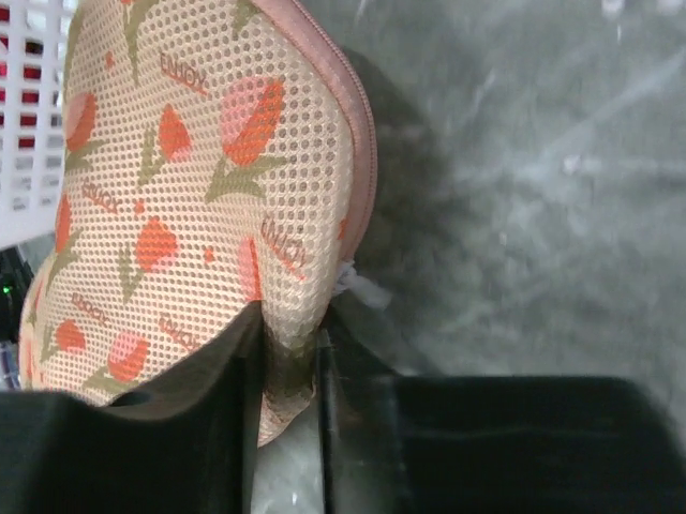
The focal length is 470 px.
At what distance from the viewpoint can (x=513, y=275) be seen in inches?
5.01

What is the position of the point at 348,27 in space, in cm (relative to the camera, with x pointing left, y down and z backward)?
(-0.2, -7.6, -15.4)

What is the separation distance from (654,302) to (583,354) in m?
0.02

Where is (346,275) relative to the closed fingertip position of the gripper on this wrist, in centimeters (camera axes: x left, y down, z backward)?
(-1.8, -1.1, -1.6)

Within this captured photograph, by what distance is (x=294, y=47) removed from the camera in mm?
117

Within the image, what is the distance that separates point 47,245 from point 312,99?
36.1cm

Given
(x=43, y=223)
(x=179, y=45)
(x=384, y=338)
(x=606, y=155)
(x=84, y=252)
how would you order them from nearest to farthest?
(x=606, y=155) < (x=179, y=45) < (x=384, y=338) < (x=84, y=252) < (x=43, y=223)

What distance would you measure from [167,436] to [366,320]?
0.396ft

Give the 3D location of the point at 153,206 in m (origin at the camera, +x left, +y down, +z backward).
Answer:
(0.069, -0.018, -0.163)

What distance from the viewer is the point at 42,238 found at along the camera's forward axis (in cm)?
38.5

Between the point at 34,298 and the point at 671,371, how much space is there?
24.1 cm

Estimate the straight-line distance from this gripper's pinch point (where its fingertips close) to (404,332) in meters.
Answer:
0.04

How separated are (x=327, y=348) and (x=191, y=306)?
0.255ft

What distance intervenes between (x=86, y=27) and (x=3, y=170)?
0.256 ft

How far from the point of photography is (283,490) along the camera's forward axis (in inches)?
7.80

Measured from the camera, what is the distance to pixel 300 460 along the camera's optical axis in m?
0.19

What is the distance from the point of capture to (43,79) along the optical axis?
7.45 inches

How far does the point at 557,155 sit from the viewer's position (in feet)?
0.39

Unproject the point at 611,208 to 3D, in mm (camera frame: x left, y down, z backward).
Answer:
(-62, -11, -111)

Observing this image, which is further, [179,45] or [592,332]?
[179,45]

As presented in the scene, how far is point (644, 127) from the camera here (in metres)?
0.11

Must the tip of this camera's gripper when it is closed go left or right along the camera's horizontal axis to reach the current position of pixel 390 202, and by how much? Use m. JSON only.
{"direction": "right", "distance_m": 0.032}

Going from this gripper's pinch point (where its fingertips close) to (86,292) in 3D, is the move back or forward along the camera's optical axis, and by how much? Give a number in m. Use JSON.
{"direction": "forward", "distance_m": 0.037}

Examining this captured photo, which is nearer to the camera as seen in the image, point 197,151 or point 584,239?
point 584,239

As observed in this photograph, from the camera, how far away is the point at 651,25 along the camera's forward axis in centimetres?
10.3

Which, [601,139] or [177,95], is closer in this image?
[601,139]

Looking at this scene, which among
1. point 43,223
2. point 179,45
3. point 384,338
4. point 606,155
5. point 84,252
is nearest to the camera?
point 606,155
